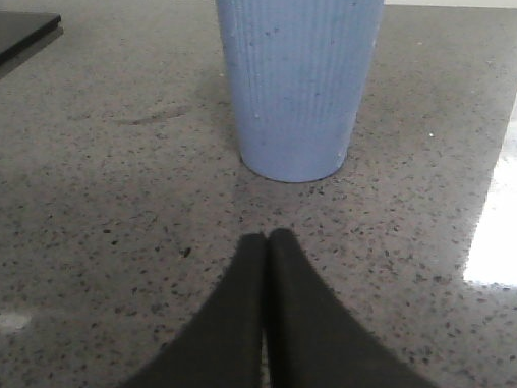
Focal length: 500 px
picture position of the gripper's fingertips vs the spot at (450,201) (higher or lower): lower
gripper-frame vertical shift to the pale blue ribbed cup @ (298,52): 3 cm up
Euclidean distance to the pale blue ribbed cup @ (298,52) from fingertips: 11 cm
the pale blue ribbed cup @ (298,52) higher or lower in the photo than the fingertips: higher
